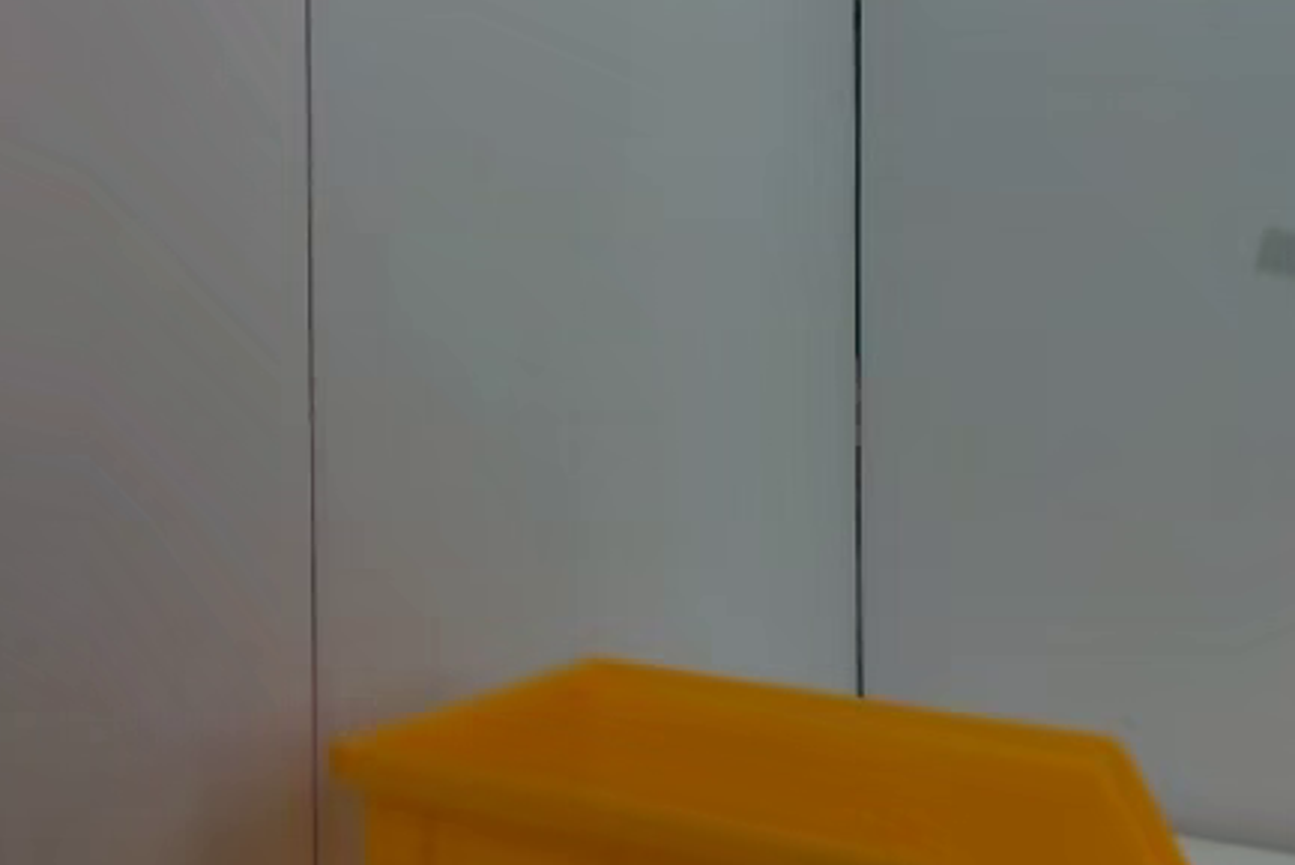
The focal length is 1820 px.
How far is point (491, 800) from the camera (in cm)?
49.1
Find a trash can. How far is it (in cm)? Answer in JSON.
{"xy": [773, 836], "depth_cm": 44.4}
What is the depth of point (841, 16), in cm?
89.8
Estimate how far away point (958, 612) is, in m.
0.891
